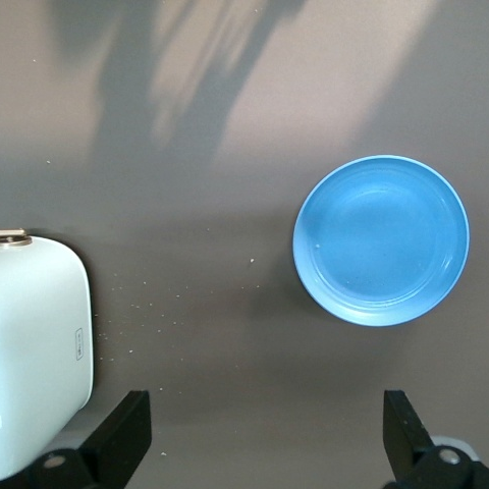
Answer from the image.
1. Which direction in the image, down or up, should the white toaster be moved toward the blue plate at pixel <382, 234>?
up
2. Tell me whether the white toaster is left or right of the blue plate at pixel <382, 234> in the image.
left
